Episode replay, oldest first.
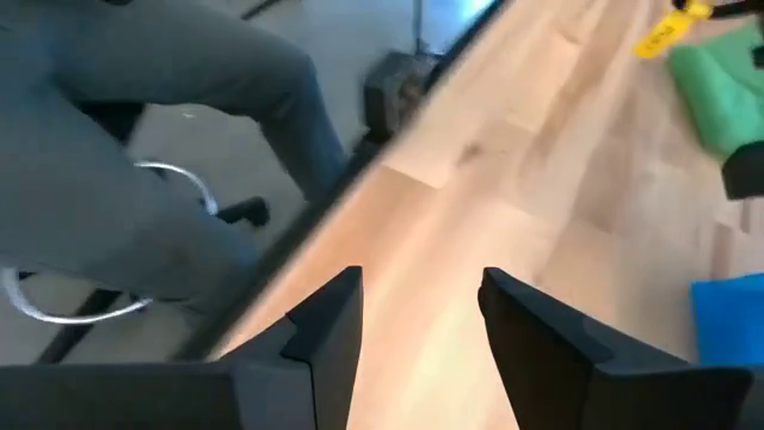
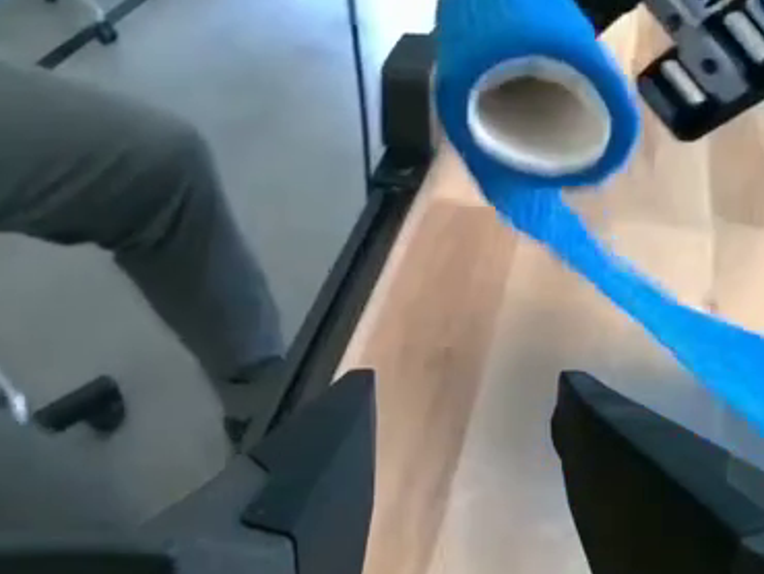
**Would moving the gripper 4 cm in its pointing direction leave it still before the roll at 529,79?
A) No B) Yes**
A)

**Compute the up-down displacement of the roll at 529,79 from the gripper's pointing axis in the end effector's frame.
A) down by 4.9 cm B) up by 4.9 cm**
B)

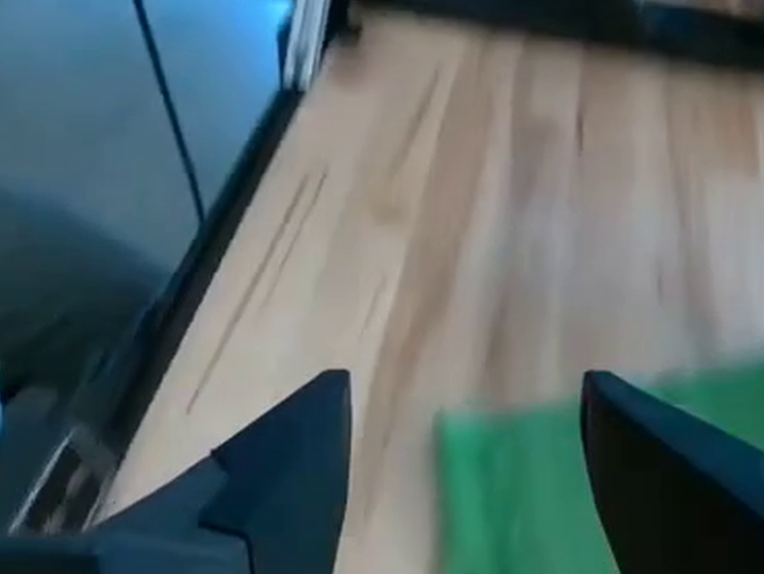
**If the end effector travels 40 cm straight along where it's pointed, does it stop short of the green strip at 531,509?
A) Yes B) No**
B)

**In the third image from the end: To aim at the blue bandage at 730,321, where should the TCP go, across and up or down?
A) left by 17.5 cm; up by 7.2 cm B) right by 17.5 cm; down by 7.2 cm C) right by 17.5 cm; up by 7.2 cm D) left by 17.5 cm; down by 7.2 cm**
B)

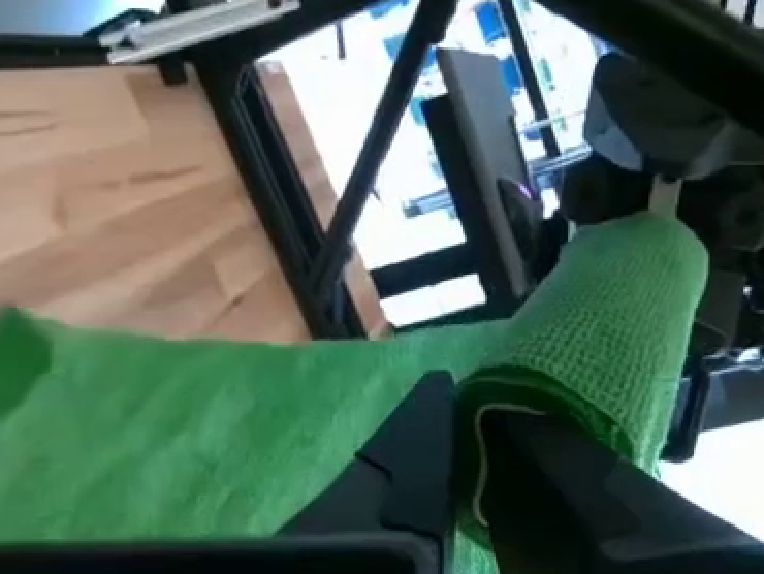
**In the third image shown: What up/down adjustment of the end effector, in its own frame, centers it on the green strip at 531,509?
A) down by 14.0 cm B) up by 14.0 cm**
A)

